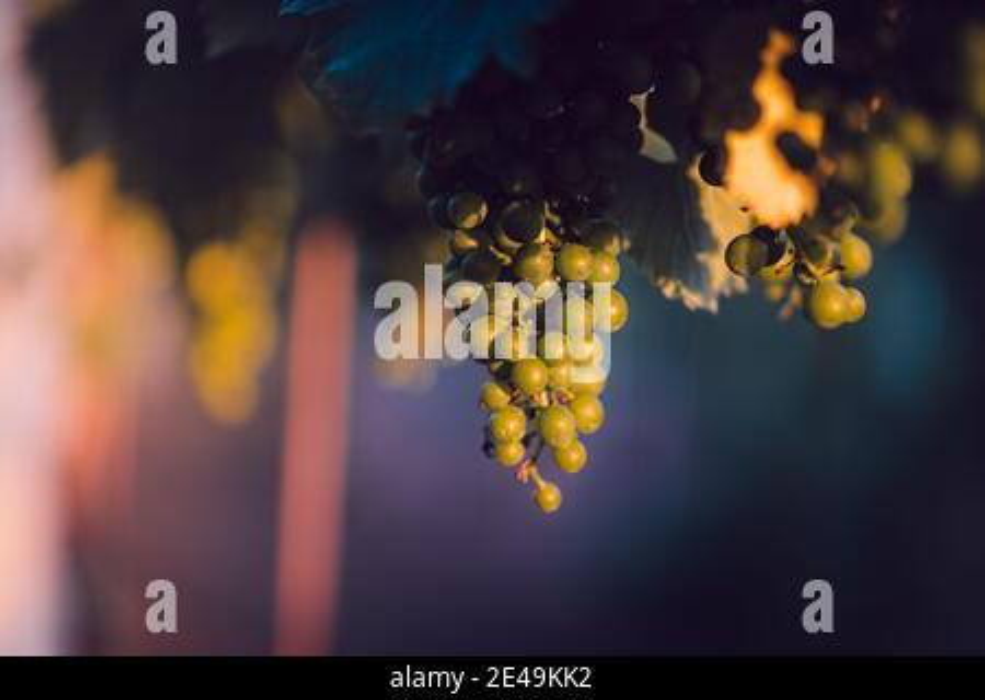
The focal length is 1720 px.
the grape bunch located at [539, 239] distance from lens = 24.4 inches
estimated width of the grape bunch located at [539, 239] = 2.7 inches
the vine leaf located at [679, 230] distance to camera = 25.7 inches
